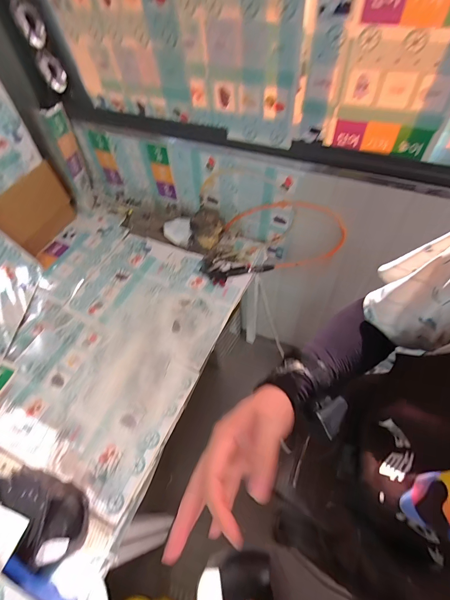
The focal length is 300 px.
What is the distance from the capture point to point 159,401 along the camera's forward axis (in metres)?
0.827

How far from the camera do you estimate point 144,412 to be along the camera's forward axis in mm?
811

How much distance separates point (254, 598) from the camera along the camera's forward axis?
444 millimetres

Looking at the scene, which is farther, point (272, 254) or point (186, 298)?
point (272, 254)

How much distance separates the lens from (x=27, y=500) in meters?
0.650

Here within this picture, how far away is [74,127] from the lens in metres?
1.097

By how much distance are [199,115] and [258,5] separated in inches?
12.92

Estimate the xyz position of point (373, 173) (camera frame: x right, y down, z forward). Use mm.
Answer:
(404, -344, 818)

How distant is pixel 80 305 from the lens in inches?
40.80

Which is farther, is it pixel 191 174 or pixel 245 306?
pixel 245 306

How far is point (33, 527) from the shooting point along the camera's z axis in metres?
0.622

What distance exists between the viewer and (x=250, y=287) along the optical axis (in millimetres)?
1463

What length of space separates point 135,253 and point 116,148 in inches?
15.24

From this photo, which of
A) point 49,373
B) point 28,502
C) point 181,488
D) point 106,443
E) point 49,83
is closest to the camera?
point 28,502

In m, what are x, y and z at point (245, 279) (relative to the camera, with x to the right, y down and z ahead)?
(0.074, -0.074, 1.060)

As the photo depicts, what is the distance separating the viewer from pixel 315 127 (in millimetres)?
796

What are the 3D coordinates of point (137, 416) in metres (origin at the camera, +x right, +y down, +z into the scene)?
(-0.236, 0.314, 0.805)

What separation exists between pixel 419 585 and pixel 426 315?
0.249 metres

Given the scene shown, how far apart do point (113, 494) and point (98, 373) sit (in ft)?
1.036

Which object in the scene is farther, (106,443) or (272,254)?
(272,254)

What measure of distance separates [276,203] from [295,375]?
2.499 feet

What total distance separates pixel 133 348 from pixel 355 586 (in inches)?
28.50

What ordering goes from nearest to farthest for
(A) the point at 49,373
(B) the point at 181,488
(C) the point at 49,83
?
1. (A) the point at 49,373
2. (C) the point at 49,83
3. (B) the point at 181,488
